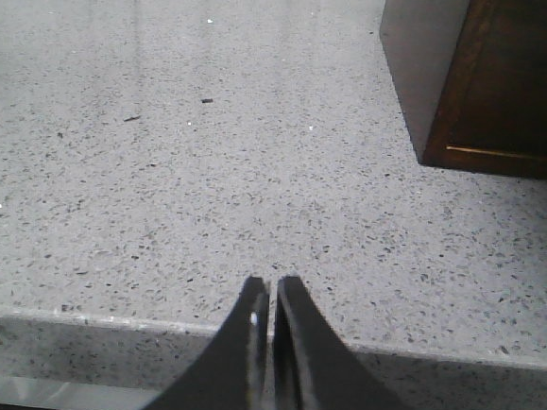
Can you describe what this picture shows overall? A pale, speckled stone countertop fills most of the view and is largely empty. A brown, boxy object stands at the upper right, and dark gripper fingers reach in from the bottom.
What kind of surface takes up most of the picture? It is a pale stone-look countertop with dark speckles.
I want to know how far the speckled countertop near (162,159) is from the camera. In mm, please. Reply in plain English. 255 millimeters or so.
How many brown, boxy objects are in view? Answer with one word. One
